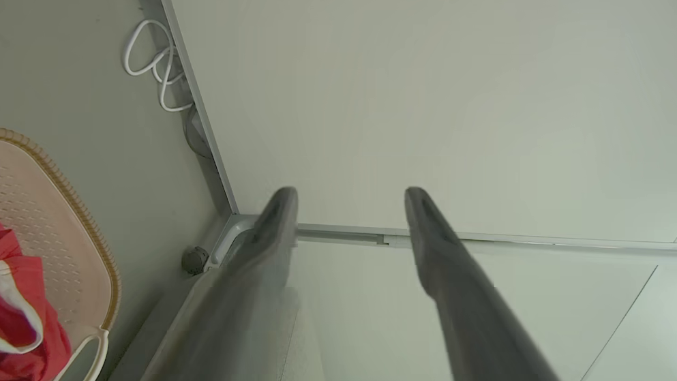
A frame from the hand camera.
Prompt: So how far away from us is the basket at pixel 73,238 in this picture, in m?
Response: Approx. 0.416 m

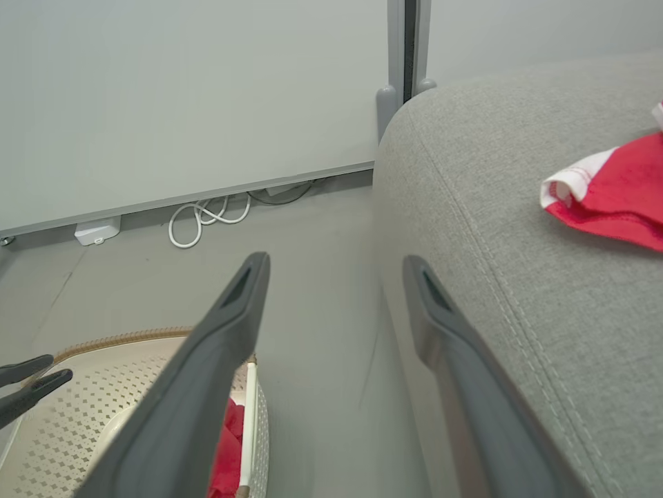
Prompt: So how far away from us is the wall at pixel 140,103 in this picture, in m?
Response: Approx. 0.607 m

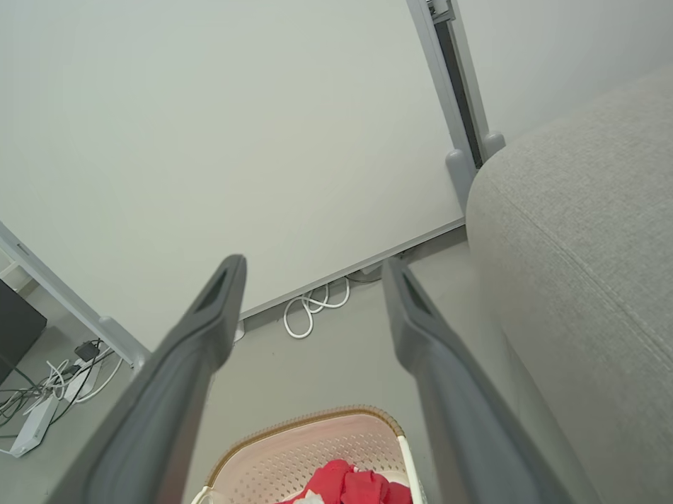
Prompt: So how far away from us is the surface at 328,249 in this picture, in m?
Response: Approx. 0.816 m

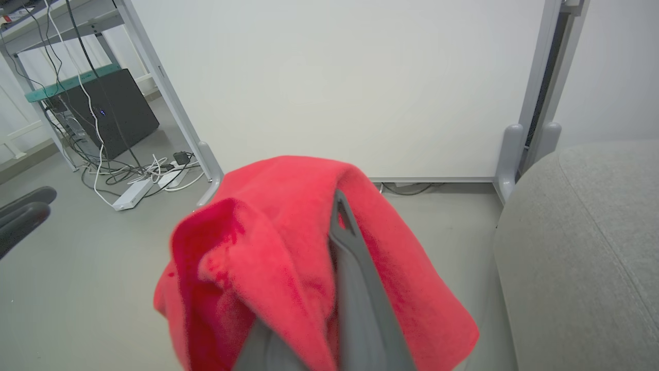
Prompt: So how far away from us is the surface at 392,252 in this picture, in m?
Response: Approx. 0.109 m

